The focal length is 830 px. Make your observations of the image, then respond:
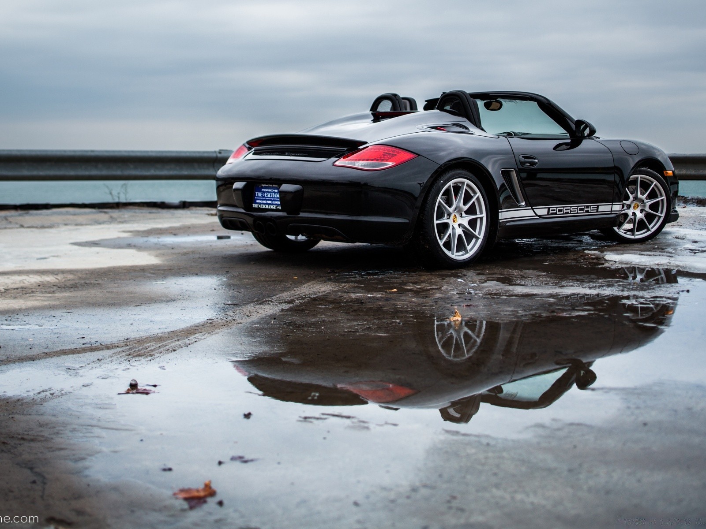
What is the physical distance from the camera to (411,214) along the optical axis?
582cm

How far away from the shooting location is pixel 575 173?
6931 millimetres

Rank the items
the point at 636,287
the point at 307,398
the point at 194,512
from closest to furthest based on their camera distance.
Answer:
the point at 194,512, the point at 307,398, the point at 636,287

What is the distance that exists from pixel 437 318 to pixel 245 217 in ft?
8.34

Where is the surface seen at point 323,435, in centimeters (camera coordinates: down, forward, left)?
(51, 249, 9)

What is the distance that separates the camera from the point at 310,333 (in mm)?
3945

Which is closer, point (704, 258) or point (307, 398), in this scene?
point (307, 398)

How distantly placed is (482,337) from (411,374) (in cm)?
73

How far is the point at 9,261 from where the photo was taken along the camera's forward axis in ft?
21.9

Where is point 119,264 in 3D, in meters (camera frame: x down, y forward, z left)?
(0.00, 6.59, 1.84)

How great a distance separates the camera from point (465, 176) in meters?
6.12

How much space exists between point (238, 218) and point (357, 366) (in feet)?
11.2

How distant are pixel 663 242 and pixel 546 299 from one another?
137 inches

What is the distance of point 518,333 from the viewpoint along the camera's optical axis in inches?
150

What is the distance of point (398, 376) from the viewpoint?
3113mm

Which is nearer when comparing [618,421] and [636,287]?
[618,421]

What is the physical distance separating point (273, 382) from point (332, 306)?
1.59m

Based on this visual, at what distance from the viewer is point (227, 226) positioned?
6.73m

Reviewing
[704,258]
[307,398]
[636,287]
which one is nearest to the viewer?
[307,398]

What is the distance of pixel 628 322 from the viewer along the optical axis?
13.2ft

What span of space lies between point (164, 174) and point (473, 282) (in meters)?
7.96

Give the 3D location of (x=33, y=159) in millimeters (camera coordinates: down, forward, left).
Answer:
(-1465, 11630, 4447)

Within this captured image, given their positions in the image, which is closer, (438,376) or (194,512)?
(194,512)
